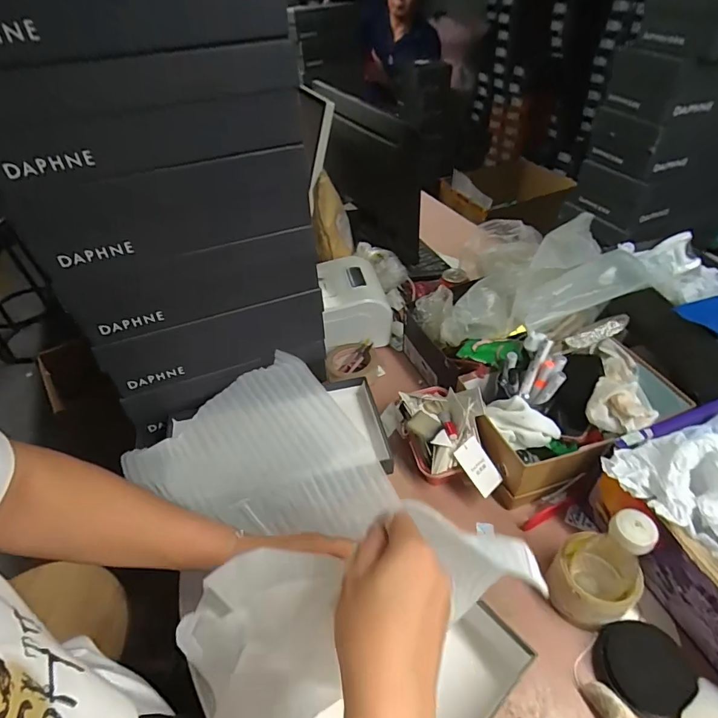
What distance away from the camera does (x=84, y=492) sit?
378 mm

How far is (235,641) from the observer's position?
1.117 ft

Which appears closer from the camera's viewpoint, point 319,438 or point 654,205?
point 319,438

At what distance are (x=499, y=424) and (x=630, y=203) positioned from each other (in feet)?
1.812

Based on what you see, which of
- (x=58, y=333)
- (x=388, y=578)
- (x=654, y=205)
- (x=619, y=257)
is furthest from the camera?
(x=58, y=333)

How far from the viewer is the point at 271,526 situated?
0.505 metres

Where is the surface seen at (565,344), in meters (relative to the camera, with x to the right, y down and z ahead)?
(0.354, -0.025, 0.753)

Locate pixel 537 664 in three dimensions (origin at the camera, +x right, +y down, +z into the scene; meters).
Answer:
(0.210, 0.360, 0.517)

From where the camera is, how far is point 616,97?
0.815m

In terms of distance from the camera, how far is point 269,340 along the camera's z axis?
63.4 centimetres

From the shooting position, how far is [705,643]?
0.497 metres

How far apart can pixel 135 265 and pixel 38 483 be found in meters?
0.241

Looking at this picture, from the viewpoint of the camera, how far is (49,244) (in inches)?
17.41

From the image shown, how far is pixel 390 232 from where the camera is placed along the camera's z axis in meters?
1.151

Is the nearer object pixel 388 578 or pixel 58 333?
pixel 388 578

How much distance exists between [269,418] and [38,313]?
6.031 ft

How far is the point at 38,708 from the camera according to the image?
0.723 feet

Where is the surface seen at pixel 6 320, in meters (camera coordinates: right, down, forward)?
(-1.517, -0.165, 1.889)

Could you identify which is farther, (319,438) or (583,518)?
(583,518)

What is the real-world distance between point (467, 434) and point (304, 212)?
1.270 feet

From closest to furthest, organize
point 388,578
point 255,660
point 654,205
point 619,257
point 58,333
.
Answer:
point 388,578
point 255,660
point 619,257
point 654,205
point 58,333

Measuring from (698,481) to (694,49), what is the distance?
25.60 inches

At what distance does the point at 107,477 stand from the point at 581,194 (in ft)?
3.353
